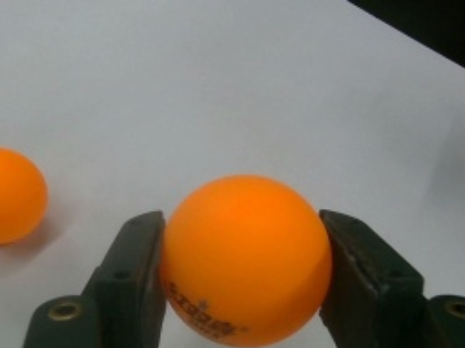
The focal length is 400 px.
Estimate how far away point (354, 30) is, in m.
0.384
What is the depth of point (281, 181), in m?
0.241
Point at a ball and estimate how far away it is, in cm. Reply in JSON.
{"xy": [245, 261], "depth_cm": 6.7}
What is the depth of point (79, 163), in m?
0.209
